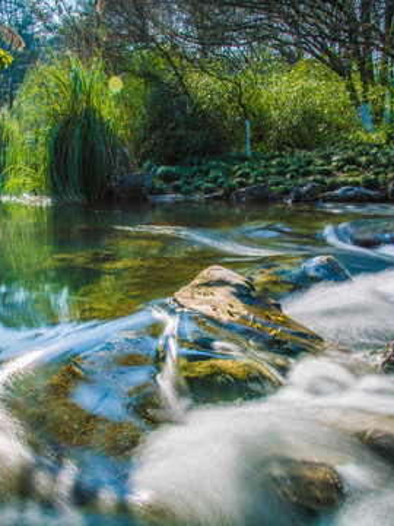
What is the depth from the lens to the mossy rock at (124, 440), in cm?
219.5
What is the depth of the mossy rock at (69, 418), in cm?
229.1
